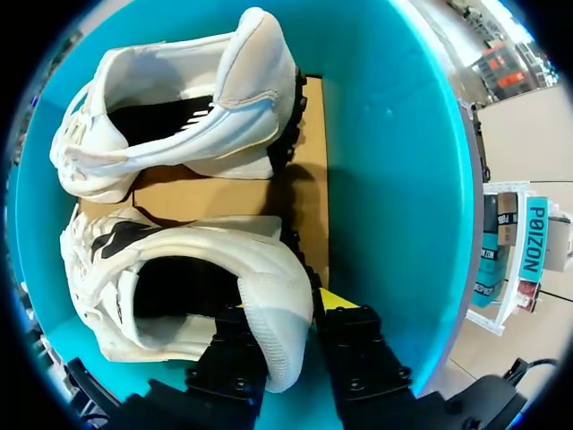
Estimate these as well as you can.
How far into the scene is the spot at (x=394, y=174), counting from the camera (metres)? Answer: 0.076 metres
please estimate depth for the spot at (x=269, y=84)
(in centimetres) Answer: 6.4 centimetres
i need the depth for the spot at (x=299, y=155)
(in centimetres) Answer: 16.6 centimetres
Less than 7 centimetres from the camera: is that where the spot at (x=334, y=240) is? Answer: no
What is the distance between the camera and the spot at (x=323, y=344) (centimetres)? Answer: 6.7 centimetres
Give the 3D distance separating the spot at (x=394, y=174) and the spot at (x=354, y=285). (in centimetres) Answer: 8.2 centimetres
